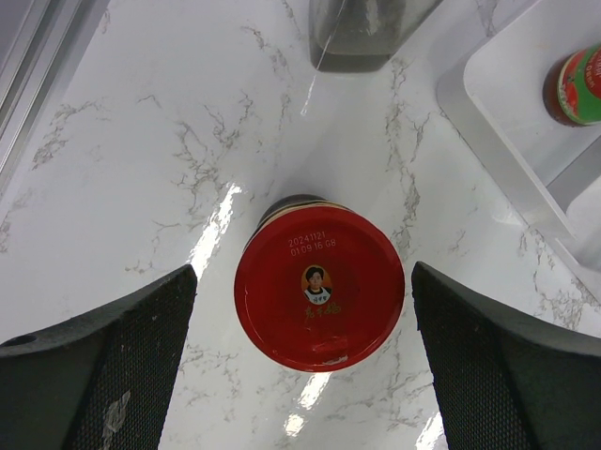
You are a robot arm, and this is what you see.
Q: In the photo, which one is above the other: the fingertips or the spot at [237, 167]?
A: the spot at [237, 167]
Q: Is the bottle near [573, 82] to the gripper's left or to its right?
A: right
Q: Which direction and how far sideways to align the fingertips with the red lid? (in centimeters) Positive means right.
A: 0.7
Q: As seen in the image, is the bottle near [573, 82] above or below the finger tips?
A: above
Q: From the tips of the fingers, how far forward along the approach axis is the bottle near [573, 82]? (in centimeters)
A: 14.7
